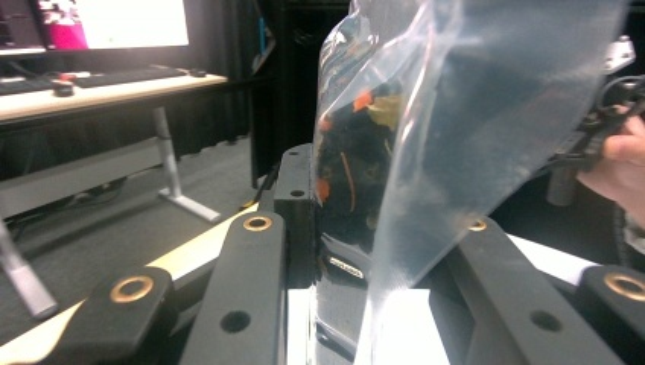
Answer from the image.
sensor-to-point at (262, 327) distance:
5.1 centimetres
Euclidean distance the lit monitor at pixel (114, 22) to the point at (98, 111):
64.6 centimetres
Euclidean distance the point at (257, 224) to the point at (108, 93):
131.3 centimetres
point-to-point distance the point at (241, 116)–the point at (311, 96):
127.0 centimetres
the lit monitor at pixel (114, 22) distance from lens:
139.2 centimetres
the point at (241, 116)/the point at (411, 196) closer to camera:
The point at (411, 196)
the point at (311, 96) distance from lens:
156.1 centimetres
